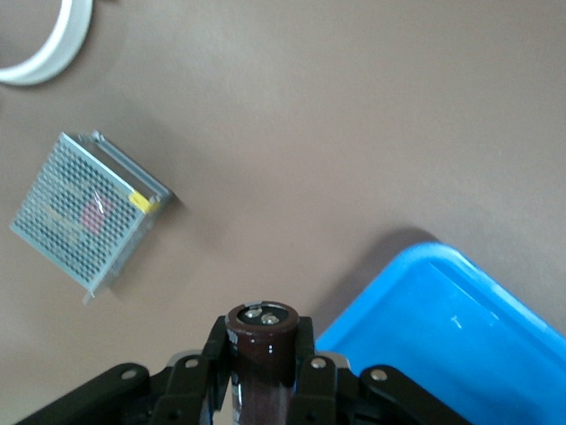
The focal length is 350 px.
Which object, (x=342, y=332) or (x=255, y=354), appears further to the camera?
(x=342, y=332)

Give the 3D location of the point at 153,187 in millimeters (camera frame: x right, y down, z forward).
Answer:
(-121, -23, 326)

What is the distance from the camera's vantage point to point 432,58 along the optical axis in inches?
11.19

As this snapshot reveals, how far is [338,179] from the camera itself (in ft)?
1.022

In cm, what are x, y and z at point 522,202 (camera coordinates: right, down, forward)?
(20.4, -0.9, 29.2)

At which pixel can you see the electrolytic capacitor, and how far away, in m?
[262, 349], 0.129 m

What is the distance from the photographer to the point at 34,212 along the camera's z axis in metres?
0.319

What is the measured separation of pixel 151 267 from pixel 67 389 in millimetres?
189

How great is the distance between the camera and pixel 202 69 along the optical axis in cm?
31.2

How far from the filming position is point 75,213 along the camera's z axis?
1.025ft

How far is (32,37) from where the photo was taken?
330mm

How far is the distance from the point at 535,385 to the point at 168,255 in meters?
0.369

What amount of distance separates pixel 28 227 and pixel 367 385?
34.4cm

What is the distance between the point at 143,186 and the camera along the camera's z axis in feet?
1.037

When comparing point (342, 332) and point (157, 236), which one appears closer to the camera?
point (342, 332)

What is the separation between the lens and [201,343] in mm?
359

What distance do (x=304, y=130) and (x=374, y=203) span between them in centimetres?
9.0

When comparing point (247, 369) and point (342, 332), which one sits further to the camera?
point (342, 332)
